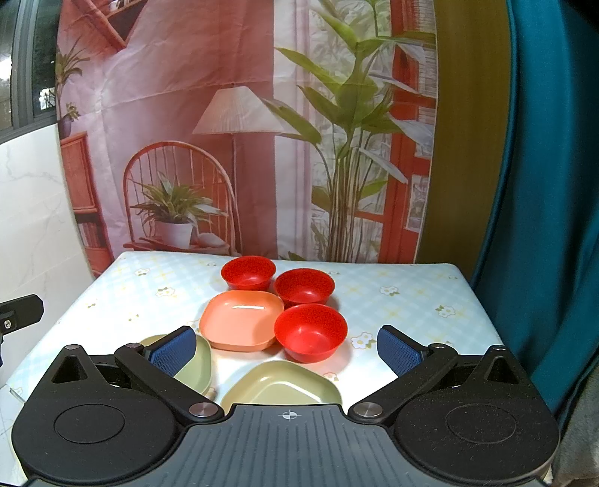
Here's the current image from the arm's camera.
depth from camera for the table located at [411, 292]
The table located at [411, 292] is at a depth of 58 cm.
Out of the pale floral checked cloth located at [131, 296] and point [289, 364], which one is the farther away?
Between the pale floral checked cloth located at [131, 296] and point [289, 364], the greater distance from the camera belongs to the pale floral checked cloth located at [131, 296].
Say the depth of the salmon square plate located at [242, 318].
From where the picture was taken, the salmon square plate located at [242, 318] is about 52 cm away.
Can you tell me whether point [446, 75] or point [209, 359] is closer to the camera?
Out of point [446, 75] and point [209, 359], closest to the camera is point [209, 359].
